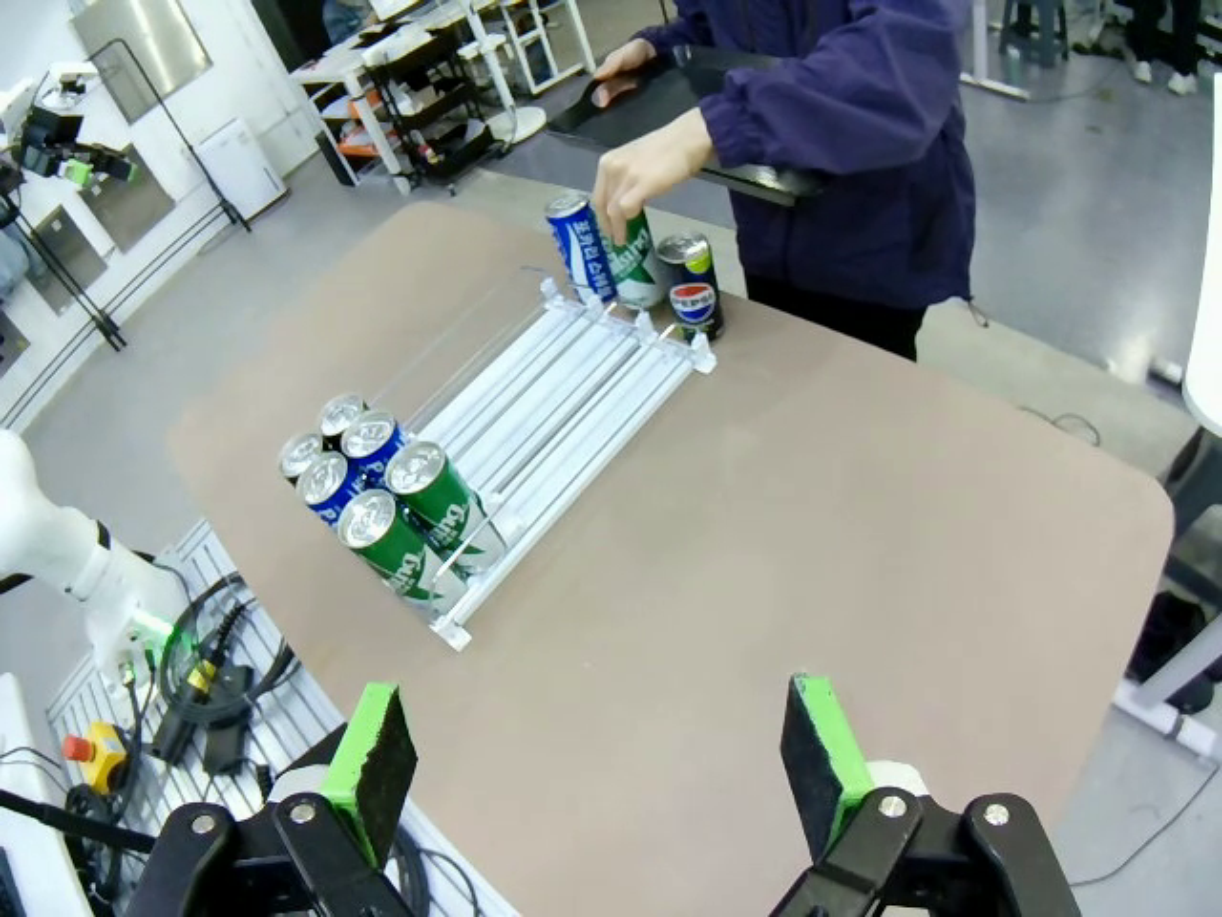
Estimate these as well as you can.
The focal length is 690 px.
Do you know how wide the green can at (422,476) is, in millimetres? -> 49 mm
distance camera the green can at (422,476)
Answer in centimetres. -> 51.7 cm
